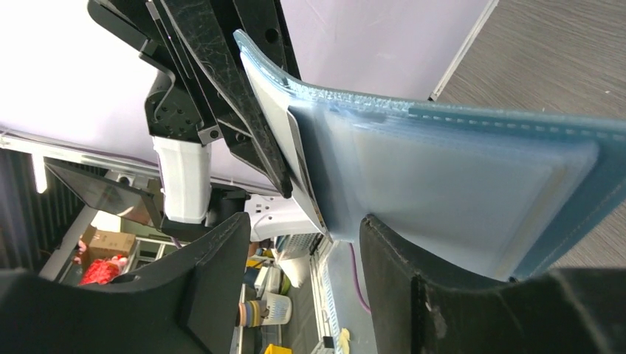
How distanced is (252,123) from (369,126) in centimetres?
7.4

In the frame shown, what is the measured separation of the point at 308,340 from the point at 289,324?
0.673 metres

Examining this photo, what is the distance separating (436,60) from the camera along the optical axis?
673 mm

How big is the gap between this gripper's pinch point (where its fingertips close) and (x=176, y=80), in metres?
0.188

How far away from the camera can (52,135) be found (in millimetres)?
686

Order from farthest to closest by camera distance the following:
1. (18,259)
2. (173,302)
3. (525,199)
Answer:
(18,259) → (525,199) → (173,302)

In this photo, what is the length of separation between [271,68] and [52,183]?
4469 millimetres

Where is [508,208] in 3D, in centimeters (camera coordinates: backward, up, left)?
(-11.2, -1.0, -7.1)

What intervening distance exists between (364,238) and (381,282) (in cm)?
3.0

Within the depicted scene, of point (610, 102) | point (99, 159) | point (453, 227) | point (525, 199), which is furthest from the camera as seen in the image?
point (99, 159)

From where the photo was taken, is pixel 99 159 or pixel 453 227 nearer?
pixel 453 227

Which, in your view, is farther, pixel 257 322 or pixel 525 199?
pixel 257 322

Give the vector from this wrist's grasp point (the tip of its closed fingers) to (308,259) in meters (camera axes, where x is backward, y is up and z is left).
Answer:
(-0.987, -0.260, 0.000)

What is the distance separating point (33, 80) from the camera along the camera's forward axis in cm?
60.7

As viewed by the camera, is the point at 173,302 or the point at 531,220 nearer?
the point at 173,302

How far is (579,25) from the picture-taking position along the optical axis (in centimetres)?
39.2

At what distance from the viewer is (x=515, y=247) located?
124mm

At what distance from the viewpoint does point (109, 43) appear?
0.575 metres

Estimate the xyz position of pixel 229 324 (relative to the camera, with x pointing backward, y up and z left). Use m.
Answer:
(-0.109, -0.049, 0.027)

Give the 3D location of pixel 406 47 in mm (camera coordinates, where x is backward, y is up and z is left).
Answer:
(-652, 274, -200)

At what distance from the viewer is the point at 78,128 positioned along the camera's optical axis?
2.235 feet

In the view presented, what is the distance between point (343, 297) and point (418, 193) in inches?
29.68

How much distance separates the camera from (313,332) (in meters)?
2.936

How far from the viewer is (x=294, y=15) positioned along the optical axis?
59.1 cm

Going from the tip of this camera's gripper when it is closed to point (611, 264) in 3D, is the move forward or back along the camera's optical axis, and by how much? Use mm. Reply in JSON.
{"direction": "forward", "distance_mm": 161}

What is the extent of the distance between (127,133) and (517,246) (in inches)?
30.10

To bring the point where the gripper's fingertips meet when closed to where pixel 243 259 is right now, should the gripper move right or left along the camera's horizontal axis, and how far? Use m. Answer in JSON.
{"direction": "left", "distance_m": 0.024}
